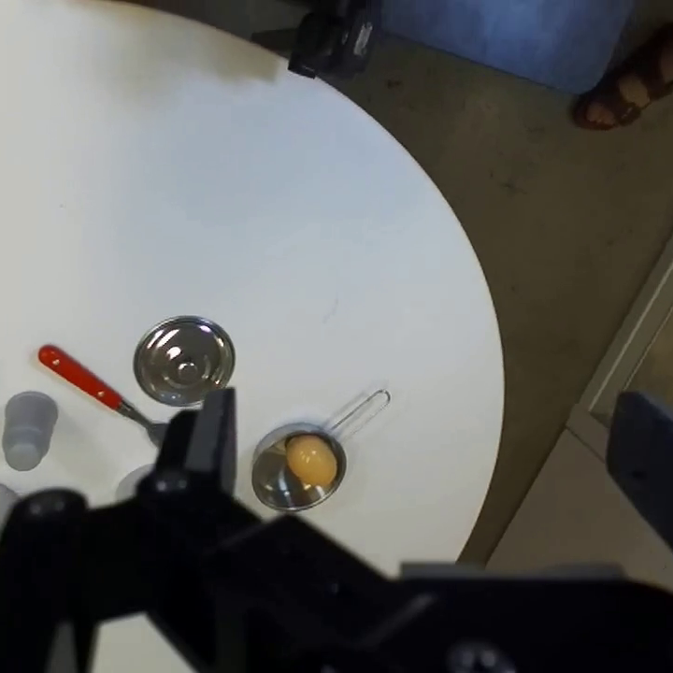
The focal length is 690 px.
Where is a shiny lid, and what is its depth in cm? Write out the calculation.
Pixel: (184, 353)
Edges: (140, 386), (226, 334)
Span in pixels = √((226 - 140)² + (386 - 334)²) = 100 px
Real span ≈ 9.2 cm
Distance from the camera = focal length × real span / span in pixels = 690 × 9.2 / 100 = 63.5 cm
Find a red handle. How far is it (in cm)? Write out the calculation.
Pixel: (60, 363)
Edges: (39, 348), (120, 402)
Span in pixels = √((120 - 39)² + (402 - 348)²) = 97 px
Real span ≈ 8.6 cm
Distance from the camera = focal length × real span / span in pixels = 690 × 8.6 / 97 = 61.2 cm
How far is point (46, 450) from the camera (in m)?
0.587
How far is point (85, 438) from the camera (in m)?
0.647
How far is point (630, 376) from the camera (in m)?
1.806
